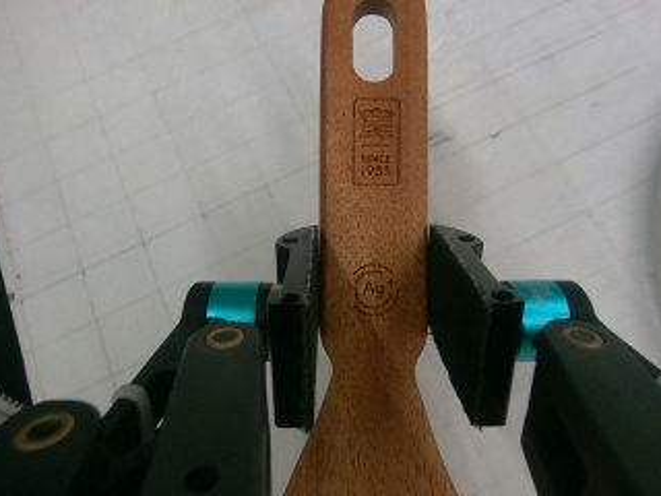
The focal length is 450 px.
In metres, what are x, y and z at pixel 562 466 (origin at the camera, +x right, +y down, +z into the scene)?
(0.032, 0.030, 0.062)

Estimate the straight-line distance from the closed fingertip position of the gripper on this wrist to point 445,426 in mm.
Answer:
57

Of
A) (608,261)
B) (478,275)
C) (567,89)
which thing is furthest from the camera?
(567,89)

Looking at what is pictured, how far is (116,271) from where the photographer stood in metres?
0.158

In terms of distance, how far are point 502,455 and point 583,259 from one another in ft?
0.219

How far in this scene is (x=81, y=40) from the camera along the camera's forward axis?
0.627 feet

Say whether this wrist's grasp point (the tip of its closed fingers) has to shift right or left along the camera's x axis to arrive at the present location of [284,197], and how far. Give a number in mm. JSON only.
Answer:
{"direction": "left", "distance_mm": 25}

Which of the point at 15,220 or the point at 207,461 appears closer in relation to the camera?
the point at 207,461

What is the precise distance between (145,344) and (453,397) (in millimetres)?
101

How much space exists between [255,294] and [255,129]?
0.109 metres

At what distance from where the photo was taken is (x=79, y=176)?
0.171 m

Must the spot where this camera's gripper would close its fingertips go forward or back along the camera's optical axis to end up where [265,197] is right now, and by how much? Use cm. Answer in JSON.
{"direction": "forward", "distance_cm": 4.9}

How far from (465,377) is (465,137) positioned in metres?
0.109

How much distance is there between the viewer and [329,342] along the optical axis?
8.8 cm

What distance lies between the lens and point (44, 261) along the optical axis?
0.530 ft

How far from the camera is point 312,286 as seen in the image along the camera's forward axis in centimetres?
8.0

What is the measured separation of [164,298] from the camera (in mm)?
153

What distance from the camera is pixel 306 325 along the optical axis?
70mm

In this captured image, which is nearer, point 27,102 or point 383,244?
point 383,244

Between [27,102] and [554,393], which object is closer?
[554,393]

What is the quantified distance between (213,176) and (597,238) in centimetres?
13.4

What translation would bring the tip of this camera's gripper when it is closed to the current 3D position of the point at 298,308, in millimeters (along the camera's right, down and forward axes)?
(-13, 3, -44)

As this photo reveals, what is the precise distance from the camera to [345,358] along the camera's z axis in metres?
0.087

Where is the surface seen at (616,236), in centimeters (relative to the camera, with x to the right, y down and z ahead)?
(9.4, -0.4, 14.7)

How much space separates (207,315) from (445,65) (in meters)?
0.143

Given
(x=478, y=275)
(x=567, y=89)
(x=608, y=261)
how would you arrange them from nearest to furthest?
(x=478, y=275)
(x=608, y=261)
(x=567, y=89)

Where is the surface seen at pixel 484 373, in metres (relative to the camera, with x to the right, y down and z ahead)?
(0.024, 0.020, 0.071)
